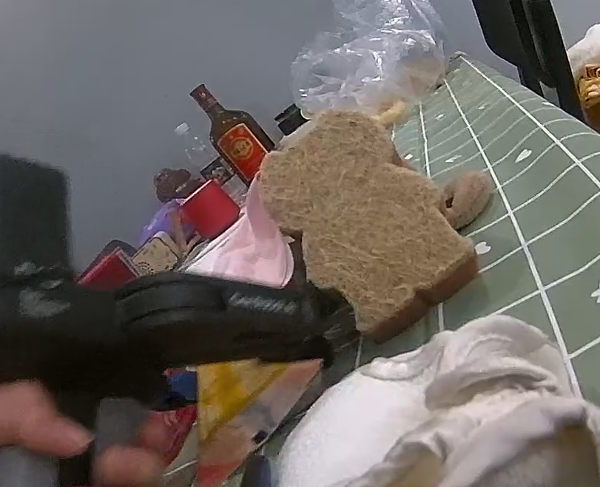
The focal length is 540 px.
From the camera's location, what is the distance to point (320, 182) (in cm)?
28.7

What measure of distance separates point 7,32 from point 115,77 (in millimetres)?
356

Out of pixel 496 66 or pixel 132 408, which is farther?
pixel 496 66

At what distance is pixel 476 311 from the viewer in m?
0.239

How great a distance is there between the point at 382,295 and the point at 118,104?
1185 millimetres

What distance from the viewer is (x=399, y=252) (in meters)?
0.256

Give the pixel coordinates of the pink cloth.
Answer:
(255, 255)

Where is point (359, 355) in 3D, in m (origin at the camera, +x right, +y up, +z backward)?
(0.030, -0.055, -0.270)

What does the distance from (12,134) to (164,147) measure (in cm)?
45.9

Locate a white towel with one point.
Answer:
(440, 432)

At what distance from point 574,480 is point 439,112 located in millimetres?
627

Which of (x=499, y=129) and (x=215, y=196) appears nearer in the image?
(x=499, y=129)

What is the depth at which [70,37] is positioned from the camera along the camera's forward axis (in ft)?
4.018

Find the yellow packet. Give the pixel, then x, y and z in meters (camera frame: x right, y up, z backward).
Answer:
(240, 403), at (-0.029, -0.076, -0.258)

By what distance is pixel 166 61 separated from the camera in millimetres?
1219

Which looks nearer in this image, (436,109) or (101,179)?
(436,109)

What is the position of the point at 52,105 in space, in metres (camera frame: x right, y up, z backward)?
(-0.627, 0.377, -1.301)

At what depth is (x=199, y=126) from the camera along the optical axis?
1264mm

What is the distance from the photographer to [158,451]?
192 mm

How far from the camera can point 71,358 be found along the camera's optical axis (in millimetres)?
167
